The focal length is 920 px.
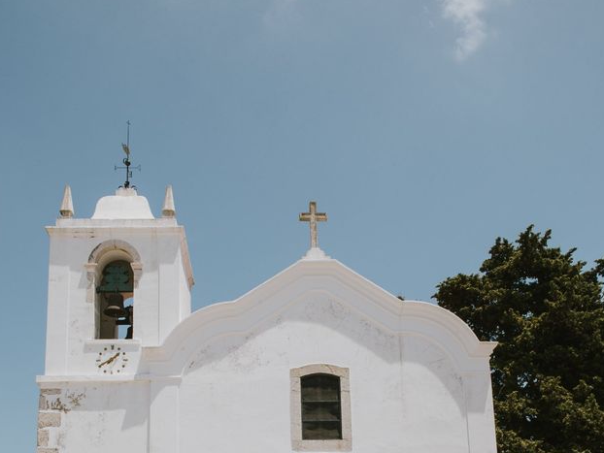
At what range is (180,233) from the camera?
53.6ft

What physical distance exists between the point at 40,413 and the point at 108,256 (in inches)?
120

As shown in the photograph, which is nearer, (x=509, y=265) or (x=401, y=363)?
(x=401, y=363)

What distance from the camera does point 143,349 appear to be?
15232 millimetres

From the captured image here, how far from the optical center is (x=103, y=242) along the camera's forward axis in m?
16.3

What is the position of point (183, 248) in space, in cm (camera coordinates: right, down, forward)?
(-217, 41, 1680)

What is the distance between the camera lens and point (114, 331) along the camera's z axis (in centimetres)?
1699

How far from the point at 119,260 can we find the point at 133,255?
0.53 metres

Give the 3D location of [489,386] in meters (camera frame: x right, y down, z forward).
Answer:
(3.13, 2.67, 15.31)

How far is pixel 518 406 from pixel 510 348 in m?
1.83

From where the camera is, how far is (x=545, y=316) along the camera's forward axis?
23.1 m

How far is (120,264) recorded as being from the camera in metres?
16.6

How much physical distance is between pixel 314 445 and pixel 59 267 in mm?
5428

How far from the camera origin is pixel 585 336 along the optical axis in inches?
904

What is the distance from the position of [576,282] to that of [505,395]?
356 centimetres

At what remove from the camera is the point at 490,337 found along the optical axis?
24.5 m

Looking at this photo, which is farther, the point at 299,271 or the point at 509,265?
the point at 509,265

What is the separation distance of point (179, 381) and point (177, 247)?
8.11ft

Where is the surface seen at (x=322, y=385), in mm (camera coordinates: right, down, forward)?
(344, 2624, 15167)

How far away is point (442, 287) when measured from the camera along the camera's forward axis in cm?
2558

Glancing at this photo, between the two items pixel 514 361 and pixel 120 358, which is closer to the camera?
pixel 120 358
